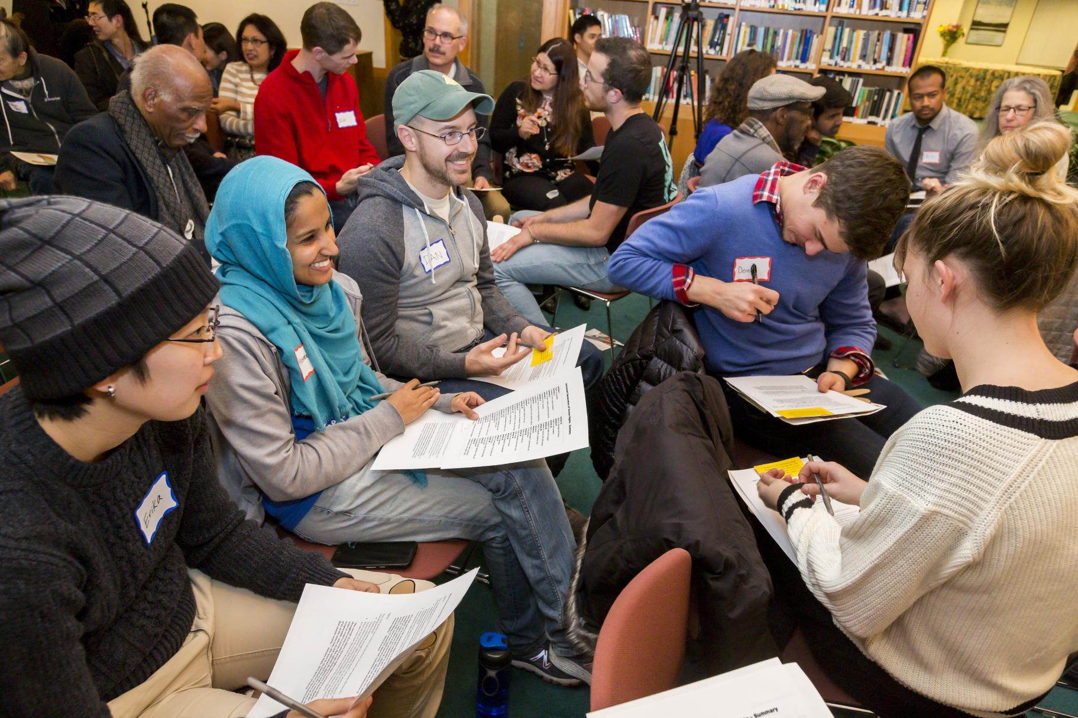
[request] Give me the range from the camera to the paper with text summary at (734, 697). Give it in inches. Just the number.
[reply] 28.6
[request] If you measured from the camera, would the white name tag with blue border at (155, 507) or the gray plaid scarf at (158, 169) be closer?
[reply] white name tag with blue border
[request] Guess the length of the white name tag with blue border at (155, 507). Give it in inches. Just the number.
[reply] 3.2
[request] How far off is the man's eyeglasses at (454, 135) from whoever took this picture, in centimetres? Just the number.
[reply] 136.9
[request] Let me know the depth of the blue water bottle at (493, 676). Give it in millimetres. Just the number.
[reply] 1145
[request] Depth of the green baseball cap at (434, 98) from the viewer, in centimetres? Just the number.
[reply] 137.0
